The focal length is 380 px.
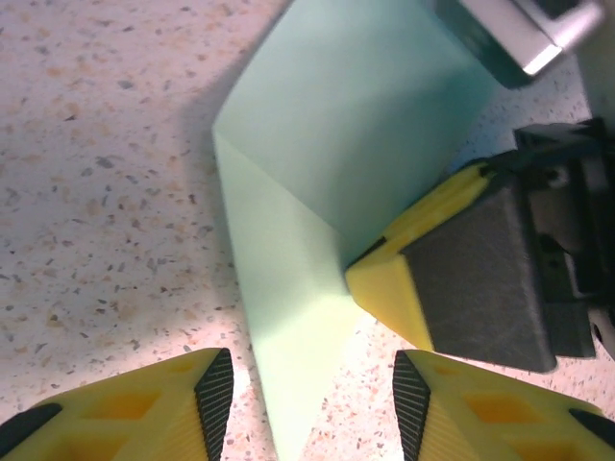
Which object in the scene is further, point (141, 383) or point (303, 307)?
point (303, 307)

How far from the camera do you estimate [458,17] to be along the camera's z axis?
0.115 metres

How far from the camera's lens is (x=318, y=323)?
151 mm

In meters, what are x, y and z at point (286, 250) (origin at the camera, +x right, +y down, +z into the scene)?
(-0.008, 0.008, 0.144)

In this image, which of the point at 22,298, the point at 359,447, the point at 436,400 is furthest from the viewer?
the point at 359,447

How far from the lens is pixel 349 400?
160 mm

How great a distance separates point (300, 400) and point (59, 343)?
0.292ft

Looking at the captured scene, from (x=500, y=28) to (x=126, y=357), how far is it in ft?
0.498

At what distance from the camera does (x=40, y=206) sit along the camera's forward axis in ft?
0.371

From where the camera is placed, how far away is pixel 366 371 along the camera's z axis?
0.163 m

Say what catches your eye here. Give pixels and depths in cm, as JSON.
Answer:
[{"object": "table", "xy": [96, 144], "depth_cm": 11.8}]

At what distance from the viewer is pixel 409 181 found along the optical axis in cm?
16.7

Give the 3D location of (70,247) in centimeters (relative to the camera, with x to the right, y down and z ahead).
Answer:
(-7.5, 0.5, 11.7)

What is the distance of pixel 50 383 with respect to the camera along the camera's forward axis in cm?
11.6

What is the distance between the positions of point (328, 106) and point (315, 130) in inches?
0.45

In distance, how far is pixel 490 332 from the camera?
0.113 m

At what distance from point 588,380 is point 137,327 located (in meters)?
0.260

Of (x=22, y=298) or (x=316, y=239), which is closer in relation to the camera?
(x=22, y=298)
